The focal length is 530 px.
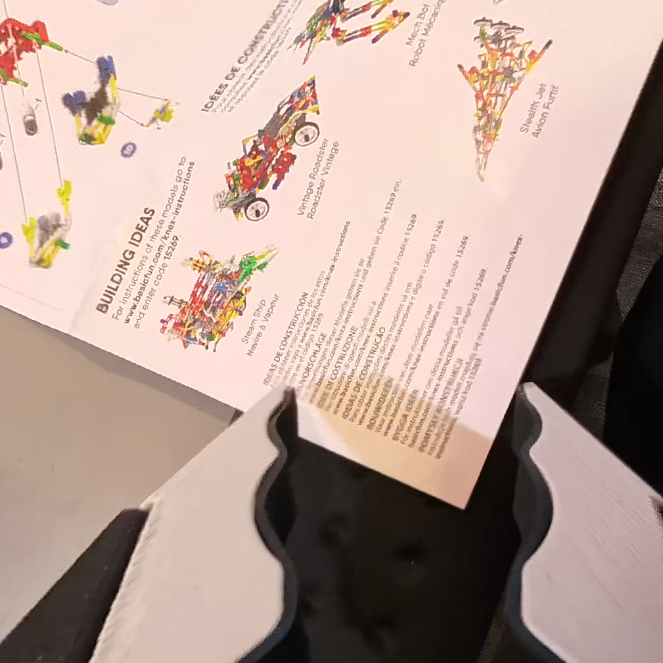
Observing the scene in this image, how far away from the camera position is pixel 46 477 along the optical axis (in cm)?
20.4

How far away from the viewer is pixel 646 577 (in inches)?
2.58

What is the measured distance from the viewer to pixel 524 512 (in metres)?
0.095

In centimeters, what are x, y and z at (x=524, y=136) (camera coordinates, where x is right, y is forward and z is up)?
(6.1, 17.1, 5.7)

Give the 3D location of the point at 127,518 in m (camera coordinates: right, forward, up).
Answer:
(-0.034, 0.091, -0.033)

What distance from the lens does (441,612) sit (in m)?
0.135

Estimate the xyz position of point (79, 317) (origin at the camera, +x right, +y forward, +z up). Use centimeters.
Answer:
(-9.0, 22.0, 0.1)

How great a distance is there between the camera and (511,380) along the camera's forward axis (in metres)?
0.151

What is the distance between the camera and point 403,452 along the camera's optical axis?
152 millimetres

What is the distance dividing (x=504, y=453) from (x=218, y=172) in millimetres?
146

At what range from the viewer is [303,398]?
17.0 cm

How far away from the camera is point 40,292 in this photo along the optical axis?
228 mm

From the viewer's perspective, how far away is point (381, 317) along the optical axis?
171 millimetres
